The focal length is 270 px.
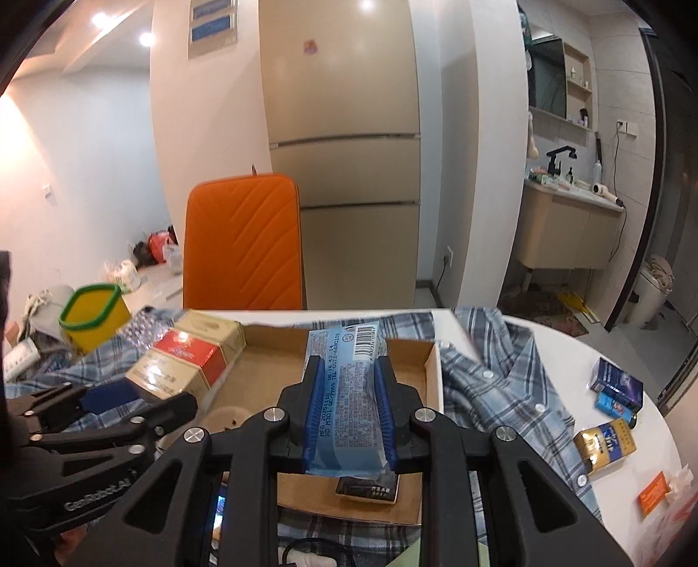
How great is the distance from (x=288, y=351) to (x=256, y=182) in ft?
1.24

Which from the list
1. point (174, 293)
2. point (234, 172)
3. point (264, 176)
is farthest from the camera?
point (174, 293)

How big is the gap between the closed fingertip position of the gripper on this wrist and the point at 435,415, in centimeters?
6.1

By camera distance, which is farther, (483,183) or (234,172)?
(234,172)

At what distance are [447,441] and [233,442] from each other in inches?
2.46

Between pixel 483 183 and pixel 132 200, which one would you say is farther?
pixel 132 200

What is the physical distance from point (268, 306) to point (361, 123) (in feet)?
2.13

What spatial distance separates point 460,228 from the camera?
115.4 centimetres

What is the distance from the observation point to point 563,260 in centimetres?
107.0

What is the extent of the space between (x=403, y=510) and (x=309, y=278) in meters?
0.98

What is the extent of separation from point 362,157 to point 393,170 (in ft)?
0.38

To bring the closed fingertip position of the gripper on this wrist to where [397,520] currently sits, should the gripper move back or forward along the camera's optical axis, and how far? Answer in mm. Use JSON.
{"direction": "forward", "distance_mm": 28}

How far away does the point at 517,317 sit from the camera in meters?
1.41

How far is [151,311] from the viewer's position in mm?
390

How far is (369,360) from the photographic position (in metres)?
0.12

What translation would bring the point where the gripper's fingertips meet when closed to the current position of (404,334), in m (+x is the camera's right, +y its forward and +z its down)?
(0.073, 0.221, 0.017)

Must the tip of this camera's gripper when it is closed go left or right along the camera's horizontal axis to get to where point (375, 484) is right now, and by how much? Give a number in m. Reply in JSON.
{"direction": "right", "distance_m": 0.020}

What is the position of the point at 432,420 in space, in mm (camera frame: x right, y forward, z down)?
(25, 72, 39)

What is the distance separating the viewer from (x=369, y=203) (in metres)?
0.92

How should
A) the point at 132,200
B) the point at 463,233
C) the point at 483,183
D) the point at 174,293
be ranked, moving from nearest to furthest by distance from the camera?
the point at 483,183 < the point at 463,233 < the point at 174,293 < the point at 132,200

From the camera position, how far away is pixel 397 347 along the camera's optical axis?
11.05 inches

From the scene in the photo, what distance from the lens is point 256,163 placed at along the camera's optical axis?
4.201 ft

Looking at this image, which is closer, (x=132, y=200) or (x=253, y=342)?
(x=253, y=342)

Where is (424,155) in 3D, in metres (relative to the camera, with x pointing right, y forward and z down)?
(0.408, 1.273, -0.750)

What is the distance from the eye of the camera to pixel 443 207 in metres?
1.34

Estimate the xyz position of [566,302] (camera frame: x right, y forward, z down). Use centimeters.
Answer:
(157.0, 146.9, 6.4)

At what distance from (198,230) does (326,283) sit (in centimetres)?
60.5
